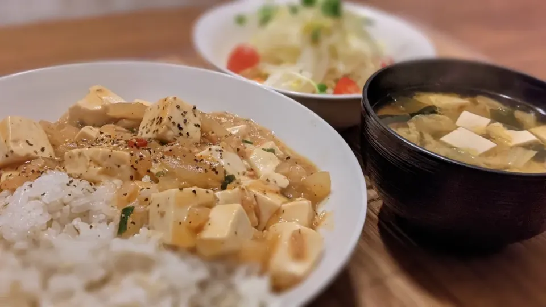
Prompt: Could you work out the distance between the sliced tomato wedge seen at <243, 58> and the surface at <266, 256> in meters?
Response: I get 0.211 m.

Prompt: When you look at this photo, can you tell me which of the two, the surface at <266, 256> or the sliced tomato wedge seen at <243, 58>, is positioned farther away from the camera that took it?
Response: The more distant is the sliced tomato wedge seen at <243, 58>.

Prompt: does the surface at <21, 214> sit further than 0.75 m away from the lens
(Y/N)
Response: N

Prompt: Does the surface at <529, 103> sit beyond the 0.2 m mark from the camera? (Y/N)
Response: Y

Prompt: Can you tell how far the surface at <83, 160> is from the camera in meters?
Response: The depth is 0.338 m.

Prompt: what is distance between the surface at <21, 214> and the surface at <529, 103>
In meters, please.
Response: Around 0.259 m.

